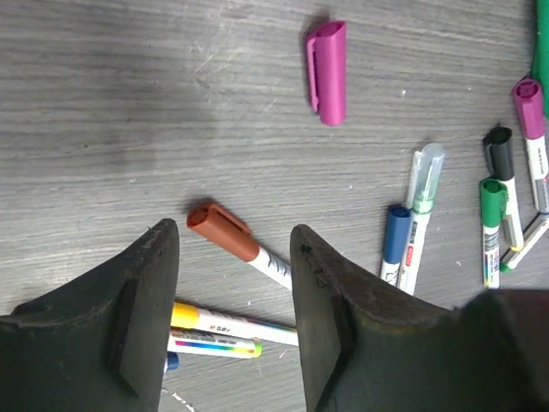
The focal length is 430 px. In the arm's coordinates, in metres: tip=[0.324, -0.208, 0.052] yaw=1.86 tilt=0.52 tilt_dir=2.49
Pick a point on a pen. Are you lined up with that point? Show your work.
Pen: at (212, 220)
Going straight down, the gripper lands at: (197, 179)
Error right in the picture ≈ 0.003 m
Error up in the picture ≈ -0.015 m
Picture right, in the arm's axes = (cos(yaw), sin(yaw)) = (cos(1.86), sin(1.86)) = (-0.285, 0.958)
Picture up, in the arm's axes = (-sin(yaw), cos(yaw)) = (-0.958, -0.285)
Move = error right × picture right + error up × picture up = 0.003 × (-0.285, 0.958) + (-0.015) × (-0.958, -0.285) = (0.014, 0.007) m
Goal = tip + move = (0.324, -0.208) + (0.014, 0.007) = (0.338, -0.201) m
Length of the move = √(0.014² + 0.007²) = 0.016 m
Lined up (within 0.02 m)? 0.016 < 0.02, so yes
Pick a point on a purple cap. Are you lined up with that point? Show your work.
Purple cap: at (327, 39)
Going straight down, the gripper lands at: (197, 179)
Error right in the picture ≈ 0.048 m
Error up in the picture ≈ 0.056 m
Picture right, in the arm's axes = (cos(yaw), sin(yaw)) = (cos(1.86), sin(1.86)) = (-0.285, 0.958)
Picture up, in the arm's axes = (-sin(yaw), cos(yaw)) = (-0.958, -0.285)
Move = error right × picture right + error up × picture up = 0.048 × (-0.285, 0.958) + 0.056 × (-0.958, -0.285) = (-0.067, 0.030) m
Goal = tip + move = (0.324, -0.208) + (-0.067, 0.030) = (0.257, -0.178) m
Length of the move = √((-0.067)² + 0.030²) = 0.073 m
Lined up (within 0.02 m)? 0.073 ≥ 0.02, so no
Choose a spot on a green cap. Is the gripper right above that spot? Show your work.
Green cap: at (493, 190)
Going straight down, the gripper lands at: (197, 179)
Error right in the picture ≈ 0.190 m
Error up in the picture ≈ -0.053 m
Picture right, in the arm's axes = (cos(yaw), sin(yaw)) = (cos(1.86), sin(1.86)) = (-0.285, 0.958)
Picture up, in the arm's axes = (-sin(yaw), cos(yaw)) = (-0.958, -0.285)
Move = error right × picture right + error up × picture up = 0.190 × (-0.285, 0.958) + (-0.053) × (-0.958, -0.285) = (-0.003, 0.197) m
Goal = tip + move = (0.324, -0.208) + (-0.003, 0.197) = (0.321, -0.011) m
Length of the move = √((-0.003)² + 0.197²) = 0.197 m
Lined up (within 0.02 m)? 0.197 ≥ 0.02, so no
